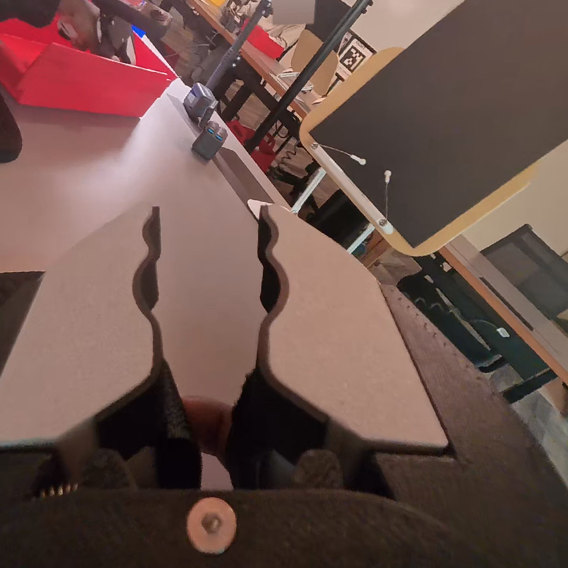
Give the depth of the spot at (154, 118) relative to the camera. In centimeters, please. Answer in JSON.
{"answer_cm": 76.2}
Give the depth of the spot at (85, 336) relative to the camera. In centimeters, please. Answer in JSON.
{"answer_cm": 7.6}
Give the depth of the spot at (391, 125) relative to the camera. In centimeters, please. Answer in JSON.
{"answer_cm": 72.6}
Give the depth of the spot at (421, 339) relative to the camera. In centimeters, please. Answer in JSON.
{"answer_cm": 8.8}
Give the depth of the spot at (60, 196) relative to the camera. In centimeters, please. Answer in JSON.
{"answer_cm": 43.8}
